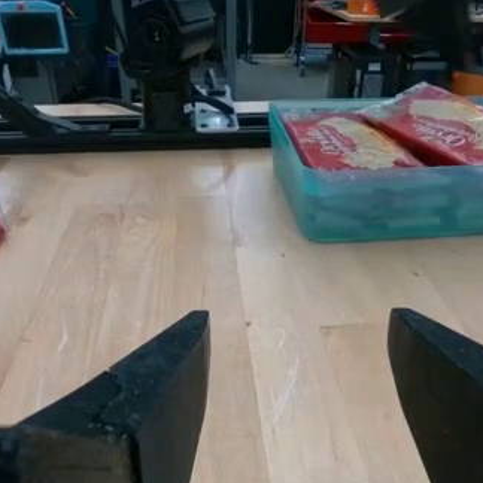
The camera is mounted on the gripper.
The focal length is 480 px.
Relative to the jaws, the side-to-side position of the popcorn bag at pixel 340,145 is 0.068 meters to the right.
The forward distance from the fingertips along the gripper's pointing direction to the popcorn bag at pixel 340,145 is 0.339 meters.
